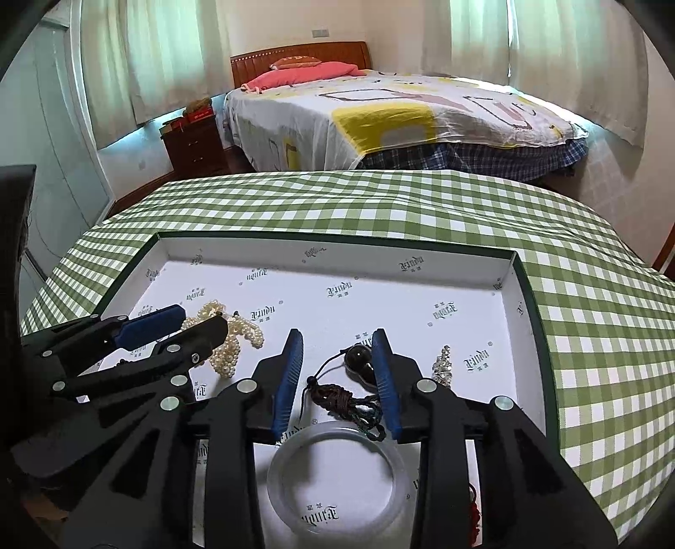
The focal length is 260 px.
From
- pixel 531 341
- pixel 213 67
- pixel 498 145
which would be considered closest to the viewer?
pixel 531 341

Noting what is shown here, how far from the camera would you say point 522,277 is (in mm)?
142

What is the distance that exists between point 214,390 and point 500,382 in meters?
0.178

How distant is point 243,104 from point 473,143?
1.175 metres

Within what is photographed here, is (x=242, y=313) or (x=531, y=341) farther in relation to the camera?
(x=242, y=313)

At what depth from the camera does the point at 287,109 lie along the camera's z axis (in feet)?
1.747

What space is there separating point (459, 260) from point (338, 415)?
12.9 centimetres

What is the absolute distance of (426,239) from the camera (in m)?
0.217

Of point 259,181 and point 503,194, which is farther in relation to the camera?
point 259,181

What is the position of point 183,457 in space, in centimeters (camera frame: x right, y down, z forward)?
(-4.2, 5.1, 4.8)

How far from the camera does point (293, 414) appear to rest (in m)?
0.130

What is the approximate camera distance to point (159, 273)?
0.752ft

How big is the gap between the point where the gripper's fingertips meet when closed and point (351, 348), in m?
0.019

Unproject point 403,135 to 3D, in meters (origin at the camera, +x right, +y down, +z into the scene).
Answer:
(0.123, -0.258, 0.432)

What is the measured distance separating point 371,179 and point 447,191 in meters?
0.108

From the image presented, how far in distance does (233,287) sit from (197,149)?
6.578ft

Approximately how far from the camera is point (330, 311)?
7.05 inches

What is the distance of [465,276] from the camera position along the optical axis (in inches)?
6.91

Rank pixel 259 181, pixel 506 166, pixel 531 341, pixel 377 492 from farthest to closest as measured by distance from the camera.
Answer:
pixel 506 166
pixel 259 181
pixel 531 341
pixel 377 492

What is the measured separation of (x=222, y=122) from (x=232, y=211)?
2.087 meters

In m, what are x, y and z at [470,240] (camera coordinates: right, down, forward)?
(0.119, -0.029, 0.211)

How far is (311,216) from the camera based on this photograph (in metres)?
0.262

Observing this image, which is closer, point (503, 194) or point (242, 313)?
point (242, 313)

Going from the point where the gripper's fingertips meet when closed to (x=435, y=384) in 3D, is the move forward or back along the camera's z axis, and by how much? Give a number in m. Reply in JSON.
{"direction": "back", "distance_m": 0.055}

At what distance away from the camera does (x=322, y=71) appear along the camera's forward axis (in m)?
1.554

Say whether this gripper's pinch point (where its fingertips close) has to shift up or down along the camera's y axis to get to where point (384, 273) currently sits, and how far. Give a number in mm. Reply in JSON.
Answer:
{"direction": "up", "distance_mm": 36}

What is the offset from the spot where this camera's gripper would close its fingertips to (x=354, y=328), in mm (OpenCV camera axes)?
(10, 0, 38)
